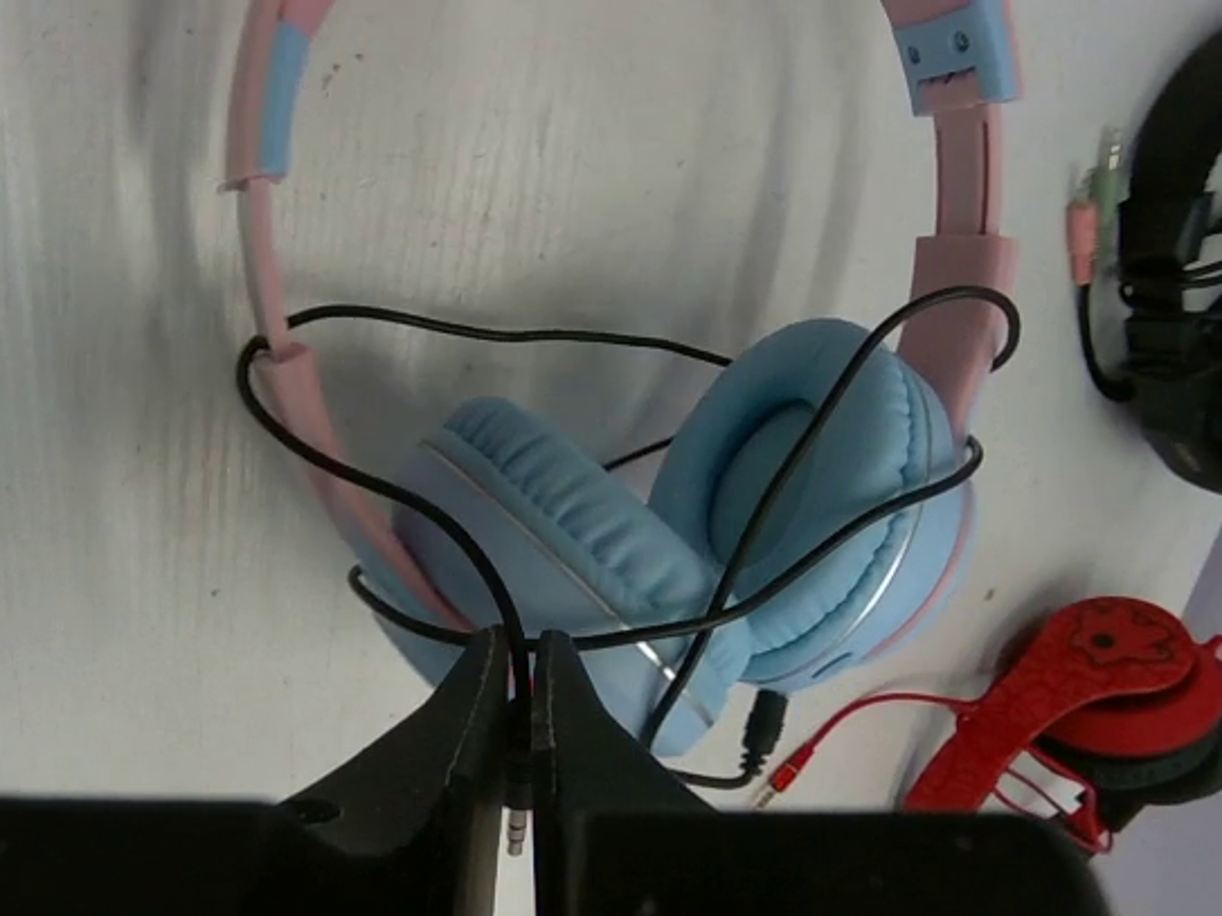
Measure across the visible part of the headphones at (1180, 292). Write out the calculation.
True span ≈ 16.5 cm
Endpoints: (1180, 68), (1180, 476)
Span in the image = 476 - 68 = 408 px
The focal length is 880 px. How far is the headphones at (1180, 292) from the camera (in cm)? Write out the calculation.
Distance = focal length × true span / span in the image = 880 × 16.5 / 408 = 35.6 cm
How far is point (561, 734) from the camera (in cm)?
9.6
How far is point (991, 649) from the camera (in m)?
0.433
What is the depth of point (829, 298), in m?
0.288
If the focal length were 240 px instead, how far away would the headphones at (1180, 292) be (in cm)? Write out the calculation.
Distance = focal length × true span / span in the image = 240 × 16.5 / 408 = 9.7 cm
